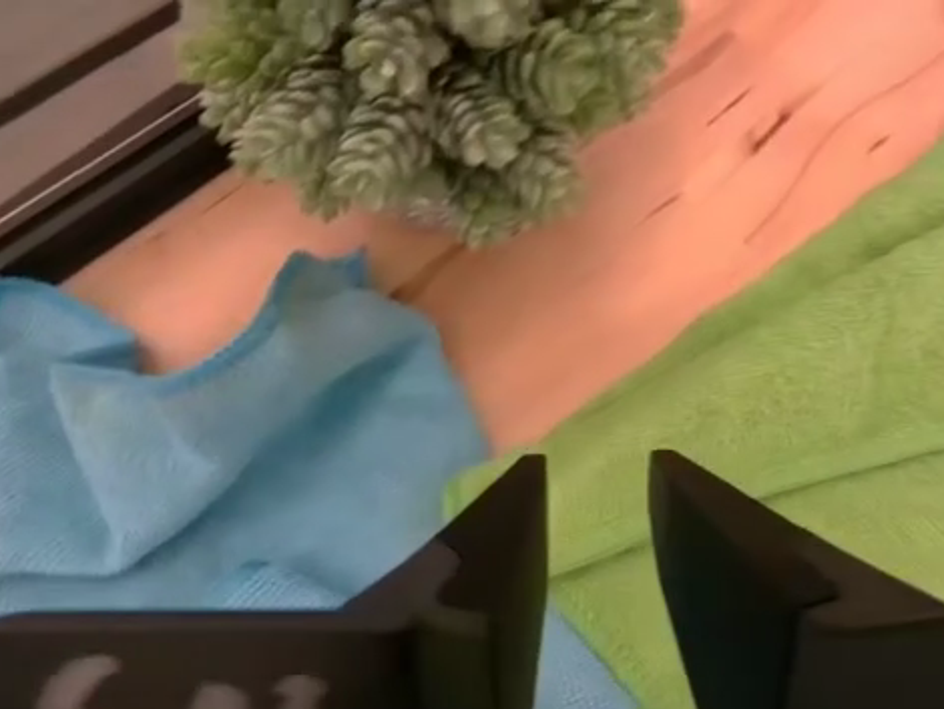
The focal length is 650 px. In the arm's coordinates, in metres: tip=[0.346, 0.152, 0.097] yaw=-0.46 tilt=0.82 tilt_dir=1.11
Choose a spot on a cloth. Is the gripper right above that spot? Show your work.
Cloth: at (217, 485)
Going straight down, the gripper lands at: (569, 577)
Gap right in the image ≈ -0.100 m
Gap up in the image ≈ 0.021 m
Image right, in the arm's axes = (cos(yaw), sin(yaw)) = (cos(-0.46), sin(-0.46)) = (0.896, -0.444)
Image up, in the arm's axes = (-sin(yaw), cos(yaw)) = (0.444, 0.896)
Move = gap right × image right + gap up × image up = -0.100 × (0.896, -0.444) + 0.021 × (0.444, 0.896) = (-0.080, 0.063) m
Goal = tip + move = (0.346, 0.152) + (-0.080, 0.063) = (0.266, 0.215) m
Length of the move = √((-0.080)² + 0.063²) = 0.102 m
Lined up (within 0.02 m)? 0.102 ≥ 0.02, so no
